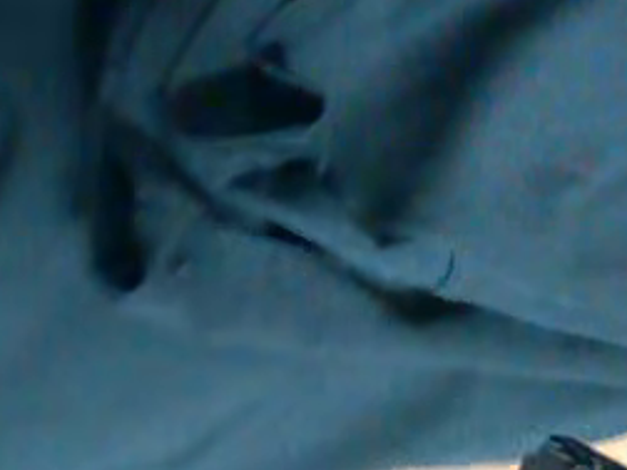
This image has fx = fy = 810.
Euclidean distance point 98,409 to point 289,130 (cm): 7.1
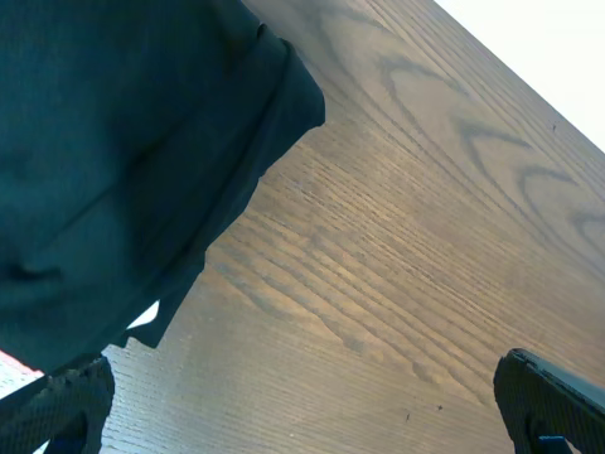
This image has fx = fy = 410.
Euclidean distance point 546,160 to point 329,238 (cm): 29.9
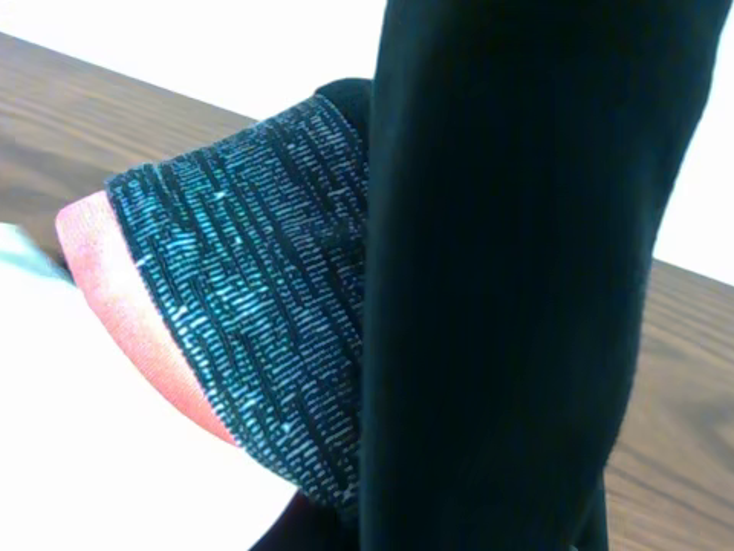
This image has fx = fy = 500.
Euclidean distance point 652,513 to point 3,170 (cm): 43.2
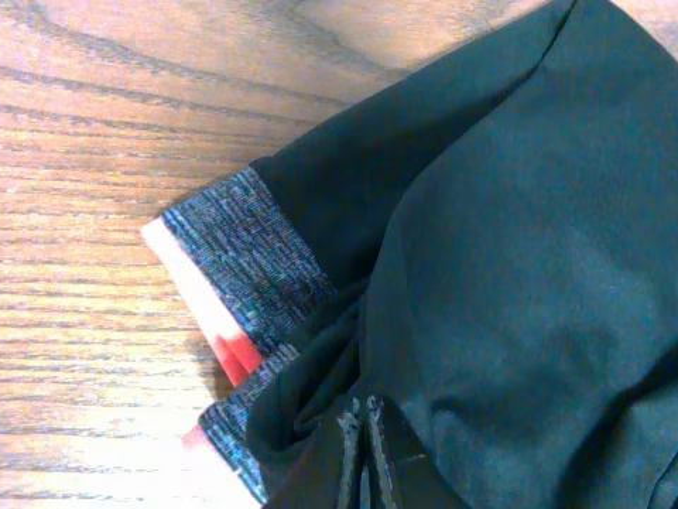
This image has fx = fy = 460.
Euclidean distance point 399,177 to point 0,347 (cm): 16.1
